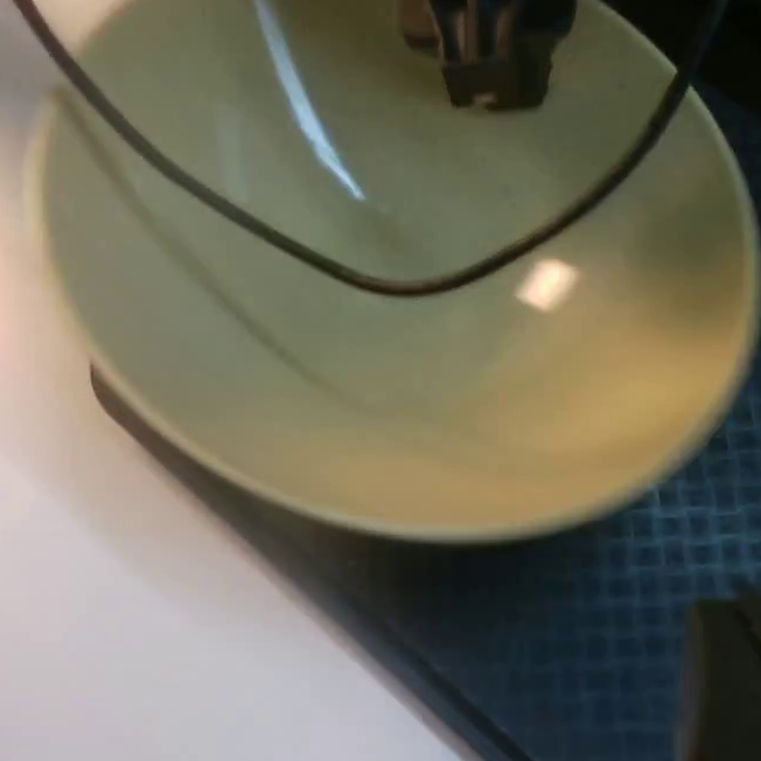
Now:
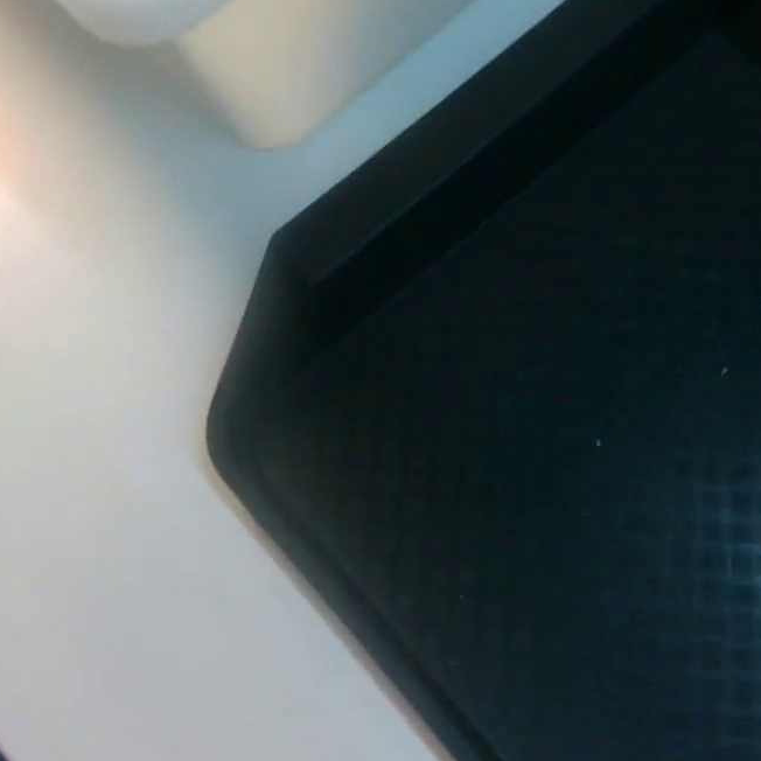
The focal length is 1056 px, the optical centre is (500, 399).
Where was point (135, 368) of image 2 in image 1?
[14, 325]
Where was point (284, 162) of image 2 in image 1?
hidden
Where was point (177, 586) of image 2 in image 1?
[79, 527]
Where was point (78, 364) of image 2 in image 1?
out of view
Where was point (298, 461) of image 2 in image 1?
hidden
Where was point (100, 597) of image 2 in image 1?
[3, 545]
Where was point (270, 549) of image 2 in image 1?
[166, 482]
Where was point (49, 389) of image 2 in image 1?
out of view
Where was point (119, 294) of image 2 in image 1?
out of view
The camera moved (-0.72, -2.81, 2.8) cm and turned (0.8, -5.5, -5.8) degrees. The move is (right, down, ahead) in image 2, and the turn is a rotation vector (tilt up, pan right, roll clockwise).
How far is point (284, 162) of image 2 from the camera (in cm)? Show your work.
Match in image 1: hidden, so can't triangulate
Estimated depth ≈ 42.6 cm
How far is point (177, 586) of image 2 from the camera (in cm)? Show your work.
Match in image 1: (79, 527)
Lens distortion: small
Without the rotation = (79, 527) rotated by (-0.8, 5.5, 5.8) degrees = (181, 501)
Disparity in y = 501 - 586 = -85 px
Pixels from centre = 501 - 399 = 102 px
Depth = (focal length * move down - pixels from centre * move ahead) / disparity = (1056 * (-2.81) - 102 * 2.8) / (-85) = (-2967.36 - 285.6) / (-85) = -3252.96 / (-85) = 38.3 cm
